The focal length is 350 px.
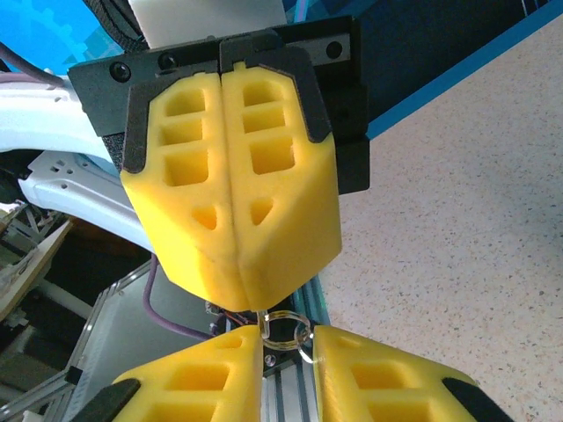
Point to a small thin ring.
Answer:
(287, 333)

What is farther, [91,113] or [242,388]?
[91,113]

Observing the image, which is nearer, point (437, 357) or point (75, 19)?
point (437, 357)

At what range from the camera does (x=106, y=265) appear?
2.07 metres

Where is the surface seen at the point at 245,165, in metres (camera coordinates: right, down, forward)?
(-0.008, -0.011, 0.076)

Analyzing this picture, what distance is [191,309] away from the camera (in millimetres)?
597

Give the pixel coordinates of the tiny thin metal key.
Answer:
(262, 323)

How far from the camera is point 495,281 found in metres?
0.32

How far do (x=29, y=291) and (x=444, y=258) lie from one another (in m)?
2.02

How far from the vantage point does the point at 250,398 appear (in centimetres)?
6.7

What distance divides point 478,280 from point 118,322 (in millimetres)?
694

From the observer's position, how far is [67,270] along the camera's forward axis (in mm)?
1918

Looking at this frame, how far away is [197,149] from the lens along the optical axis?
0.263 feet

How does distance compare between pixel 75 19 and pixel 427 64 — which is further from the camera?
pixel 427 64

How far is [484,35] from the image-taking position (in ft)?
1.98

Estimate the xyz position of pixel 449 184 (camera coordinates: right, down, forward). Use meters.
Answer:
(0.209, -0.038, 0.429)

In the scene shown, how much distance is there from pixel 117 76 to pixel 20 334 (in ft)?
8.76

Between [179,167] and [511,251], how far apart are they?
347 mm

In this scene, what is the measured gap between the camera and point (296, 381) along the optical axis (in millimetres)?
374
